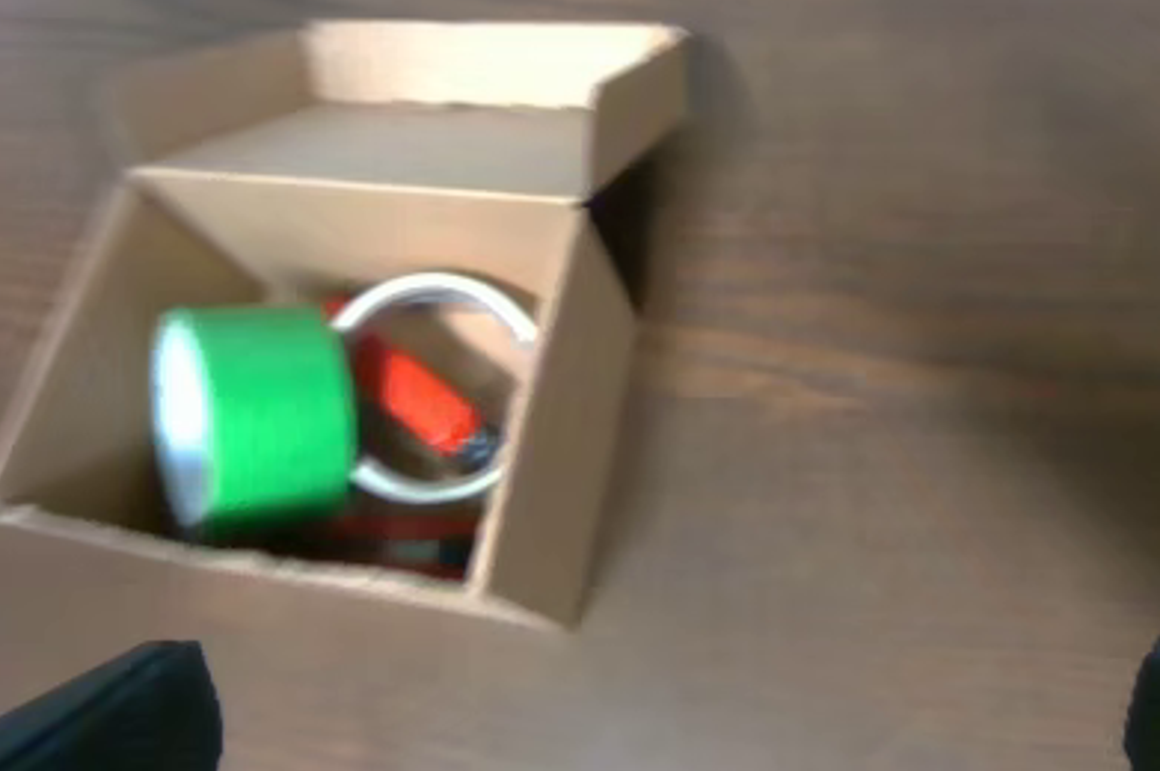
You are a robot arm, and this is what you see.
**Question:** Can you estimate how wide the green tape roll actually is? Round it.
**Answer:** 0.07 m

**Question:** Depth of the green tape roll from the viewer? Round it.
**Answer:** 0.33 m

